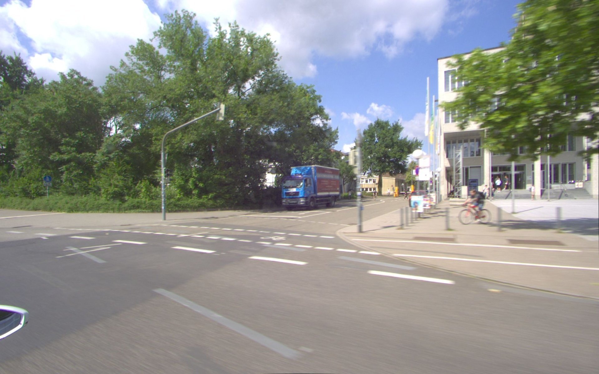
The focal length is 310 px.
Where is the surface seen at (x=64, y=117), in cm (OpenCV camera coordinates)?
(-2237, -687, 2906)

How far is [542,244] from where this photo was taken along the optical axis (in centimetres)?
852

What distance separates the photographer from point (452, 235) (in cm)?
1036

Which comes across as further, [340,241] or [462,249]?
[340,241]

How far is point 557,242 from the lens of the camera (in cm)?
858

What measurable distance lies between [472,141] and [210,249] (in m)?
48.0

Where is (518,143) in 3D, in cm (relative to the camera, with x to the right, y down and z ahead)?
(826, -177, 1156)

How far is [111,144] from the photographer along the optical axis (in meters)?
26.6

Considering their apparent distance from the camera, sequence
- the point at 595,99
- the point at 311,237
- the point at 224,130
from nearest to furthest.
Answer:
the point at 595,99, the point at 311,237, the point at 224,130

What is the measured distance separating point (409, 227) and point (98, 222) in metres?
16.4

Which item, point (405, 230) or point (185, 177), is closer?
point (405, 230)

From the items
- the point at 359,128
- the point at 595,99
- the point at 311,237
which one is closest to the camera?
the point at 595,99

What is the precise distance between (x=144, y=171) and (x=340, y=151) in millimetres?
32386

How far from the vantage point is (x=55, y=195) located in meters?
27.3

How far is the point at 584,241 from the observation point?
8.51m

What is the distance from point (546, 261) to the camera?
22.7 feet

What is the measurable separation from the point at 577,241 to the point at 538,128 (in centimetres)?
502

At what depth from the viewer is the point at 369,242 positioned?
9.79 metres

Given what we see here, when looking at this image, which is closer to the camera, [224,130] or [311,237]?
[311,237]

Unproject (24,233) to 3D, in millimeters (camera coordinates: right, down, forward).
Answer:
(-10950, 1566, 12167)

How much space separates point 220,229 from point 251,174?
17320 mm

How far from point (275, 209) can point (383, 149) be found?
156 feet

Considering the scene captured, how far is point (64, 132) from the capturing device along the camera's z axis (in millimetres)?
29244
